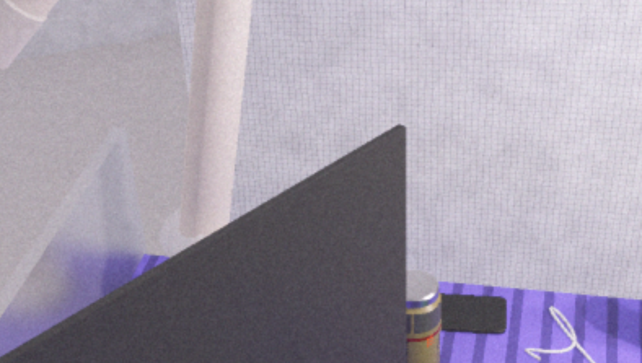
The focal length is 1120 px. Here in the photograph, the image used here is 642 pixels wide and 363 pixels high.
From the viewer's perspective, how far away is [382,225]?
3.193 feet

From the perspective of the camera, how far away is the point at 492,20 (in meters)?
1.706

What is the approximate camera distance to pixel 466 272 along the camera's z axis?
1.971 m

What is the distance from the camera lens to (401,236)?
1.002 meters

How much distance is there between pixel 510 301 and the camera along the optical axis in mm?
1536

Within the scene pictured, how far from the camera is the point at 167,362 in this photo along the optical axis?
83.6cm
